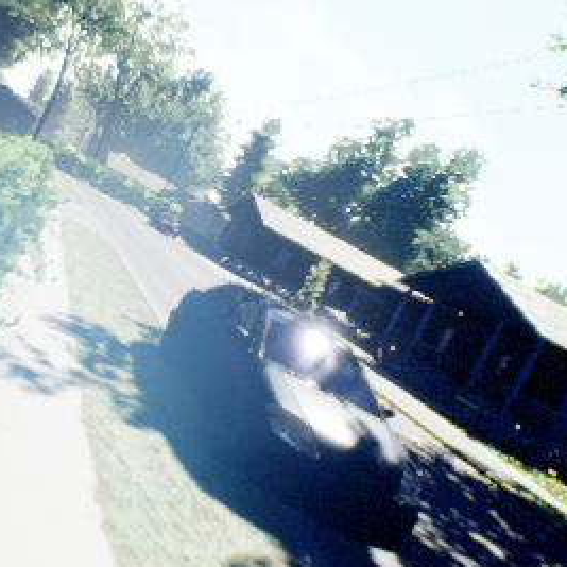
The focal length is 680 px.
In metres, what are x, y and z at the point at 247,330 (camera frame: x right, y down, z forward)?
(-0.48, 0.50, 7.95)

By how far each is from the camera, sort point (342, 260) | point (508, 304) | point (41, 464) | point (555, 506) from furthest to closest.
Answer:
point (342, 260)
point (508, 304)
point (555, 506)
point (41, 464)

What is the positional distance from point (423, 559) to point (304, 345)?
2519 mm

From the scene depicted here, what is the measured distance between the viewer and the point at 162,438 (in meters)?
6.48

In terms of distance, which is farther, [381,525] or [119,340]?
[119,340]

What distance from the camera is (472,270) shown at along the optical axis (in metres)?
36.0

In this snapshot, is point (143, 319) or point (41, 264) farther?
point (143, 319)

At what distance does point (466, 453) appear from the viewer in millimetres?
19104

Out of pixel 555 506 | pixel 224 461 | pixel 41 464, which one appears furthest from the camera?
pixel 555 506

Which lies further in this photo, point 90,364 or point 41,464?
point 90,364

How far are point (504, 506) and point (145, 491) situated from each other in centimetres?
1131

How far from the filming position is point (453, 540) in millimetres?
9762

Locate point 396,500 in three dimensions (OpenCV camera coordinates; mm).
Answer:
(902, 1899, 6789)

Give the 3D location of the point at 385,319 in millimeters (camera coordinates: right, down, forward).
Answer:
(6351, 2180, 50161)

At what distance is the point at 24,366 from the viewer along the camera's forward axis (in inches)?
241

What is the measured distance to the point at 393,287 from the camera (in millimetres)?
48559

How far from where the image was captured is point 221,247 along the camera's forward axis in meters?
63.4

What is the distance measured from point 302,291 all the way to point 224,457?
34.5 m

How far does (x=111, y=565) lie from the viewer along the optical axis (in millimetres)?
3920

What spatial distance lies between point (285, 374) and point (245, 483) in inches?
45.1

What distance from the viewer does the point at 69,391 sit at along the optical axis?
20.3 ft

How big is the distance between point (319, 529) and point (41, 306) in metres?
4.27

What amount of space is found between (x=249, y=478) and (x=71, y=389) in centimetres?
180
